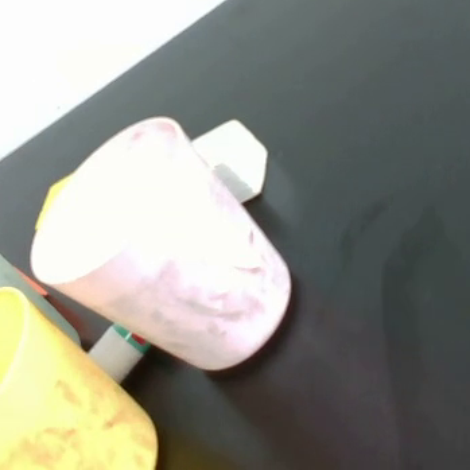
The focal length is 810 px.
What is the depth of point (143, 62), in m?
0.505
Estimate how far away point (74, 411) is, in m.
0.245
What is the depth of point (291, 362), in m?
0.269
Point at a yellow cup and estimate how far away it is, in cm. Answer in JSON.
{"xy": [14, 395], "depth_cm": 22.7}
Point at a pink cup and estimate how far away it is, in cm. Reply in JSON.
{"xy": [169, 248], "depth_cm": 24.3}
